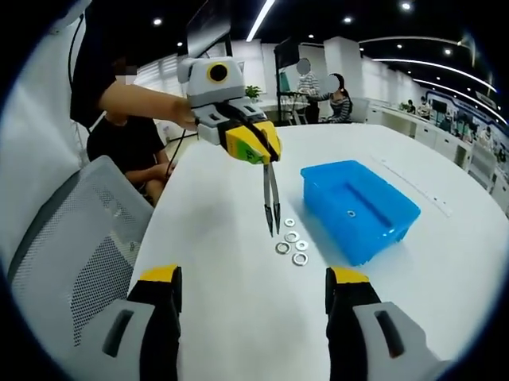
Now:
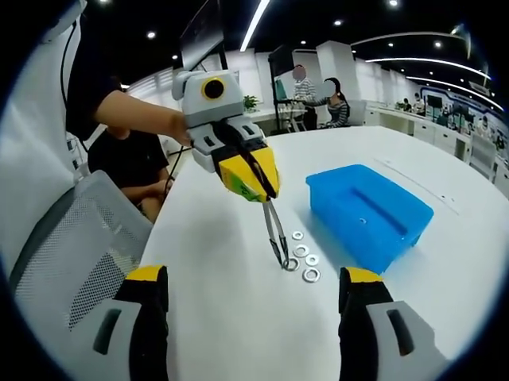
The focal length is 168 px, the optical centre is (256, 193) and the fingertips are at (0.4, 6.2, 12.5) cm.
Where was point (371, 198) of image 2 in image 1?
[362, 193]
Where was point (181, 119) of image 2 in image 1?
[184, 103]
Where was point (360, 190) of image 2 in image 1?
[353, 185]
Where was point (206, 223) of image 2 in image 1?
[204, 210]
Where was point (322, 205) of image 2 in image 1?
[315, 196]
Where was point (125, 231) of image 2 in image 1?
[125, 214]
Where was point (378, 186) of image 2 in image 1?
[370, 182]
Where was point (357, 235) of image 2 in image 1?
[345, 226]
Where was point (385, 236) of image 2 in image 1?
[371, 229]
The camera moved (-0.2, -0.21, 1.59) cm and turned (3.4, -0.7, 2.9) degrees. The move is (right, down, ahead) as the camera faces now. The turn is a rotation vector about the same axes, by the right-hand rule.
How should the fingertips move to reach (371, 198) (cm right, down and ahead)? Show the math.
Same point in image 1: (362, 193)
Lens distortion: too large to triangulate
Estimated depth ≈ 23.8 cm
Right of the camera ≈ 19.7 cm
Down from the camera ≈ 0.8 cm
From the fingertips = (right, down, depth) - fingertips = (19.7, 0.8, 23.8) - (0.4, 6.2, 12.5) = (19.3, -5.4, 11.3) cm
Would closing now pinch that exact spot? no
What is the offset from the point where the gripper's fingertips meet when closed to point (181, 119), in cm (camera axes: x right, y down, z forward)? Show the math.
Same point in image 1: (184, 103)
Lens distortion: too large to triangulate
Estimated depth ≈ 21.6 cm
Right of the camera ≈ -11.1 cm
Down from the camera ≈ -11.1 cm
From the fingertips = (right, down, depth) - fingertips = (-11.1, -11.1, 21.6) - (0.4, 6.2, 12.5) = (-11.5, -17.3, 9.1) cm
Would closing now pinch that exact spot? no
